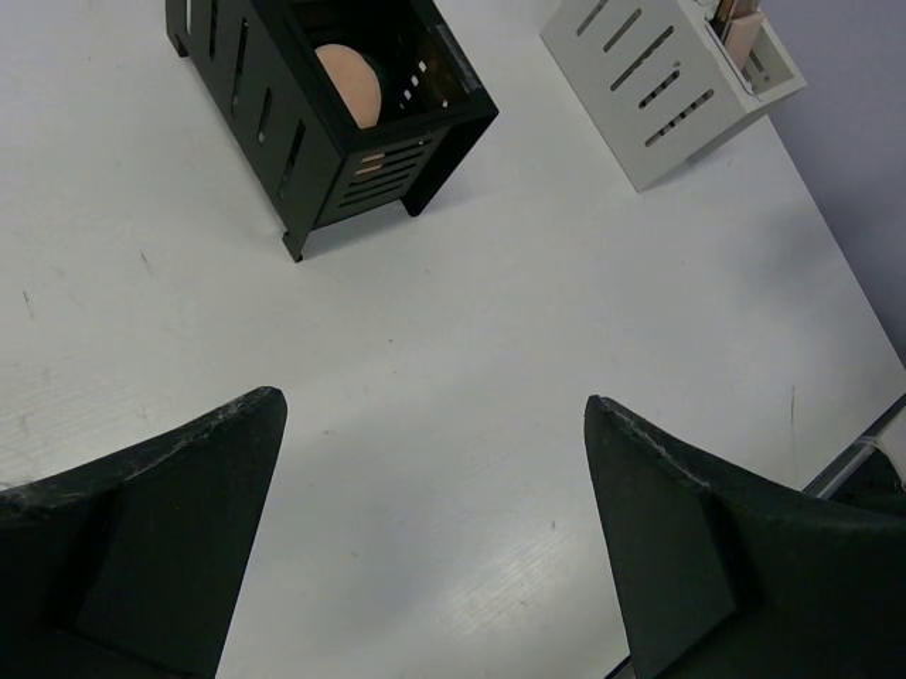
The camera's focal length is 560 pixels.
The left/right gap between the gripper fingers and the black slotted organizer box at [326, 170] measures 6 centimeters to the left.
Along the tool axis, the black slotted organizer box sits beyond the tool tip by 17 centimeters.
